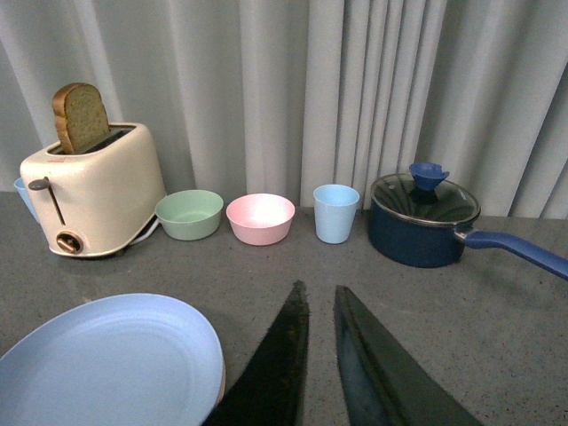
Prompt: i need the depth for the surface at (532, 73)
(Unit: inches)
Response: 21.9 in

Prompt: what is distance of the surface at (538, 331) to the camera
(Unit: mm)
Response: 441 mm

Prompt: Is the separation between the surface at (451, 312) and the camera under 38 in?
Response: Yes

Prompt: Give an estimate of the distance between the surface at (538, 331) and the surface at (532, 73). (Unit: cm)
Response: 39.9 cm

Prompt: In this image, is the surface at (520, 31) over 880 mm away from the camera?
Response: No

